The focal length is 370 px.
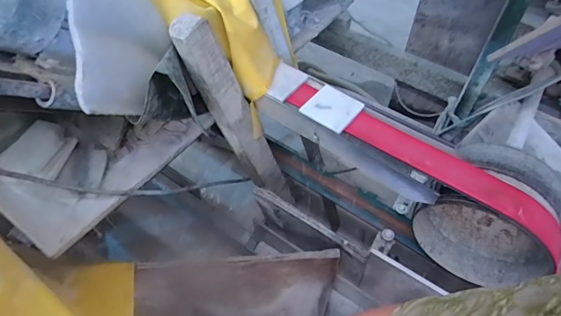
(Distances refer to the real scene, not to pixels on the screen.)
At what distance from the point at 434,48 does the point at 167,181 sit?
1.171 m

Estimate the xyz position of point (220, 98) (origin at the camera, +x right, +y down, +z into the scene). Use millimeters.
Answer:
(-114, -116, 726)

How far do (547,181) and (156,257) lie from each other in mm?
1318

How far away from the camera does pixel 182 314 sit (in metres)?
0.996

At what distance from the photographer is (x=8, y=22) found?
1.592ft

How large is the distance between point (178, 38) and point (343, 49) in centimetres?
95.3

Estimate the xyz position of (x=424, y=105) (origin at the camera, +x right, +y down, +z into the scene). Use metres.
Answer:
(0.711, -0.260, 1.753)

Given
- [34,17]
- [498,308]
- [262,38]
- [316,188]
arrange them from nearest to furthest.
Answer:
[498,308]
[34,17]
[262,38]
[316,188]

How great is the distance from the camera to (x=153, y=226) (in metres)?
1.475

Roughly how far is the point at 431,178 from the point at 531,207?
7.36 inches

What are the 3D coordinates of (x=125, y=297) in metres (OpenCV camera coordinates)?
(-0.257, 0.232, 0.655)

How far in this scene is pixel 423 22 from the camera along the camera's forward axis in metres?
1.386

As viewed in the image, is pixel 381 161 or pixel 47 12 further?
pixel 381 161

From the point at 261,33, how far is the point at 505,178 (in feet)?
1.867

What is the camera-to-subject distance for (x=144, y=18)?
0.656 metres

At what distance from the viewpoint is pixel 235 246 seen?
126.0 cm

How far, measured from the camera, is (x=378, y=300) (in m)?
1.012

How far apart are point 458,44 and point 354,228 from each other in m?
0.842

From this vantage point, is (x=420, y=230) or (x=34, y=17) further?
(x=420, y=230)

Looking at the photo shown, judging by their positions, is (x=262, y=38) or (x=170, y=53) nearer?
(x=170, y=53)

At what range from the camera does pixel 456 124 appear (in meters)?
1.144

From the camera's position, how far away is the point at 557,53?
950 millimetres

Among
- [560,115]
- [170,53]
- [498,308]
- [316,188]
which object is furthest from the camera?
[560,115]
